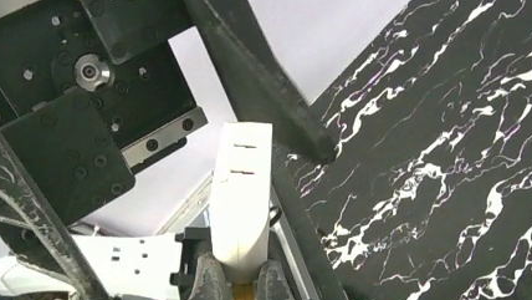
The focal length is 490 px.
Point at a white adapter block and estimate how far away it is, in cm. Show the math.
Location: (243, 169)
Opposite edges: (237, 283), (242, 124)
Apparent size = √((242 − 237)² + (283 − 124)²) = 159 px
Physical size ≈ 5.0 cm
Depth = focal length × physical size ÷ apparent size = 490 × 5.0 ÷ 159 = 15.4 cm
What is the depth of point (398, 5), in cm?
65.2
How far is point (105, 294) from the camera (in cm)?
15.3
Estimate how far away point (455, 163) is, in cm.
48.7
